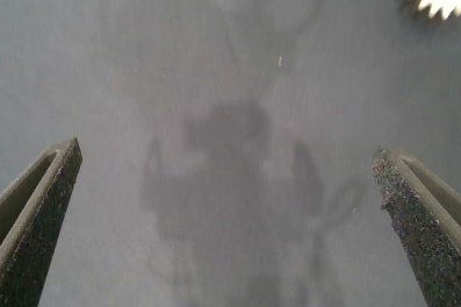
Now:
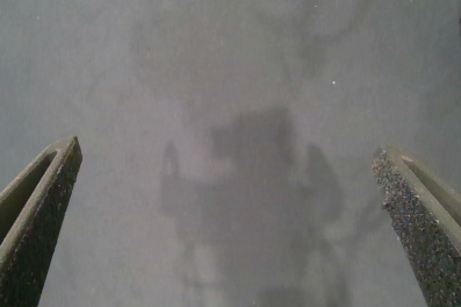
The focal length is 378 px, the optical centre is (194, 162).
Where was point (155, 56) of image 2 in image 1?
[99, 46]
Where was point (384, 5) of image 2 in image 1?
out of view
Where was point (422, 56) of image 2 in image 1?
[362, 30]
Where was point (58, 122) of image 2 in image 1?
[6, 121]
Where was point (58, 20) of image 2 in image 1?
out of view
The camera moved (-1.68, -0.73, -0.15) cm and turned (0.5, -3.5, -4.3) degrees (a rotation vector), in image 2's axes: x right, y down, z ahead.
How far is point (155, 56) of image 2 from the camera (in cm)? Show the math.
In image 1: (99, 46)
Lens distortion: small
Corrected for the turn = (99, 46) rotated by (-0.5, 3.5, 4.3) degrees = (132, 45)
Shift in x = 132 - 155 = -23 px
Pixels from centre = 132 - 194 = -62 px
Depth = (focal length * move right - pixels from centre * move ahead) / shift = (378 * (-1.68) - (-62) * (-0.15)) / (-23) = (-635.04 - 9.3) / (-23) = -644.34 / (-23) = 28.0 cm
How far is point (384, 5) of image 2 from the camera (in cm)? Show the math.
In image 1: out of view, so can't triangulate
Depth ≈ 25.5 cm
